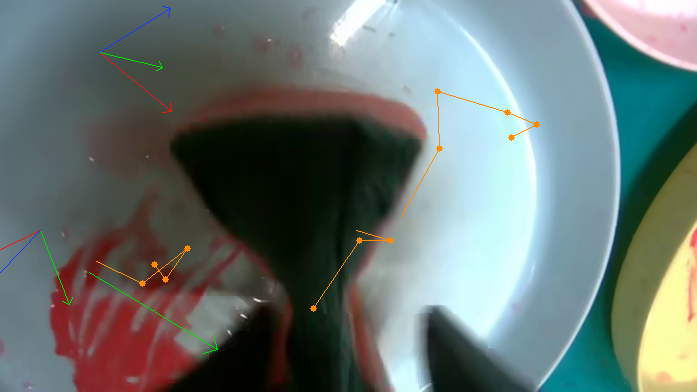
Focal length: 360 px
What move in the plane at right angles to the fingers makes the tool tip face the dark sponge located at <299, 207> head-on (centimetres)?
left 0.9, then up 3.9
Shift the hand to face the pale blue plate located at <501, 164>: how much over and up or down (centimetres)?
right 4.5, then up 3.6
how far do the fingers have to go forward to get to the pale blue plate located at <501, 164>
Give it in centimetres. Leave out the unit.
2.6
